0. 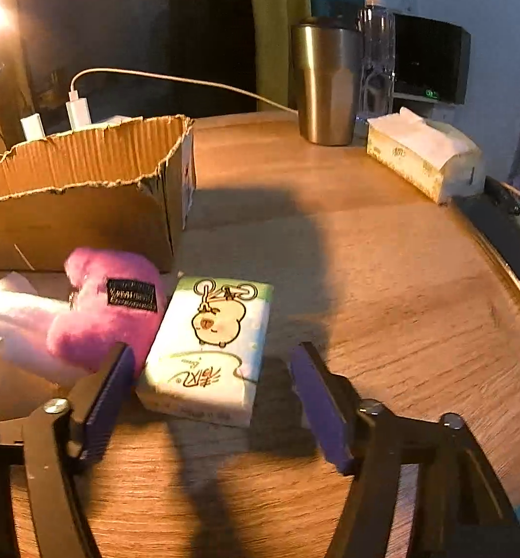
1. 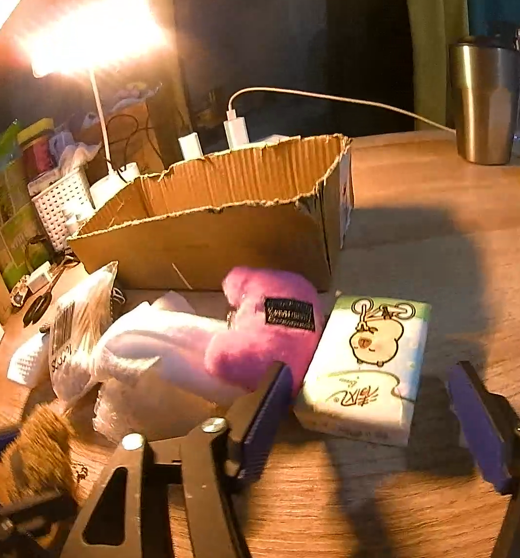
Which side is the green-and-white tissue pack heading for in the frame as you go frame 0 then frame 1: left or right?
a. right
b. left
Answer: a.
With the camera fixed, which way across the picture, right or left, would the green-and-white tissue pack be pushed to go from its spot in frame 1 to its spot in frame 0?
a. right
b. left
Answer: b.
